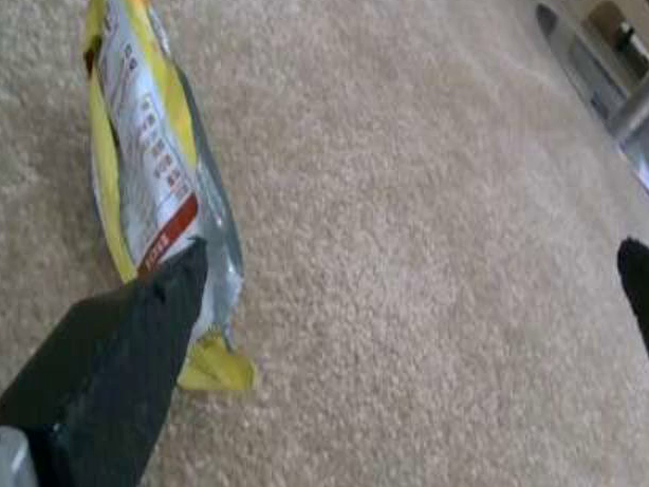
Looking at the spot at (x=73, y=178) and the yellow snack wrapper located at (x=147, y=162), the camera sits closer to the yellow snack wrapper located at (x=147, y=162).
Looking at the spot at (x=617, y=42) and the spot at (x=400, y=358), the camera sits closer to the spot at (x=400, y=358).
Looking at the spot at (x=10, y=4) and the spot at (x=311, y=181), the camera sits closer to the spot at (x=10, y=4).
Looking at the spot at (x=575, y=354) and the spot at (x=397, y=449), the camera sits closer to the spot at (x=397, y=449).
The real-world distance between the spot at (x=73, y=178) and the yellow snack wrapper located at (x=147, y=162) is approximately 6.1 centimetres.
Measured point to point, the spot at (x=10, y=4) and the spot at (x=400, y=358) are 19.6 centimetres apart.
